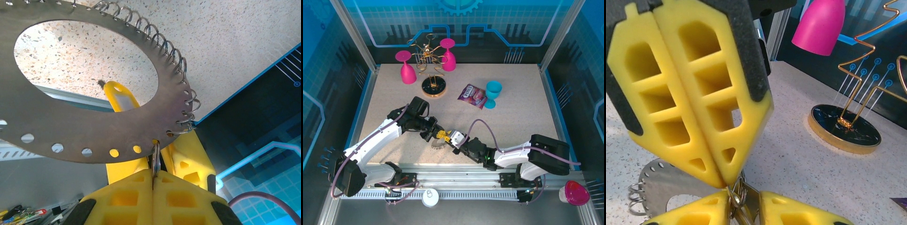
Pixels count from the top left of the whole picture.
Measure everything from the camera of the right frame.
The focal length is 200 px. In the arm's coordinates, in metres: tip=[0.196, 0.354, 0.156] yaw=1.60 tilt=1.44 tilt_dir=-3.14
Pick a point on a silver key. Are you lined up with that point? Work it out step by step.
Silver key: at (749, 219)
Spot straight below the gripper: (743, 205)
Offset right in the picture ≈ 0.004 m
Offset up in the picture ≈ -0.003 m
Picture right, in the arm's axes = (cos(yaw), sin(yaw)) = (cos(1.60), sin(1.60)) = (-0.029, 1.000)
Picture up, in the arm's axes = (-sin(yaw), cos(yaw)) = (-1.000, -0.029)
Move = offset right × picture right + offset up × picture up = 0.004 × (-0.029, 1.000) + (-0.003) × (-1.000, -0.029) = (0.003, 0.004) m
Goal = tip + move = (0.196, 0.354) + (0.003, 0.004) = (0.199, 0.358) m
Distance to move = √(0.003² + 0.004²) = 0.005 m
Lined up (within 0.02 m)? 0.005 < 0.02, so yes
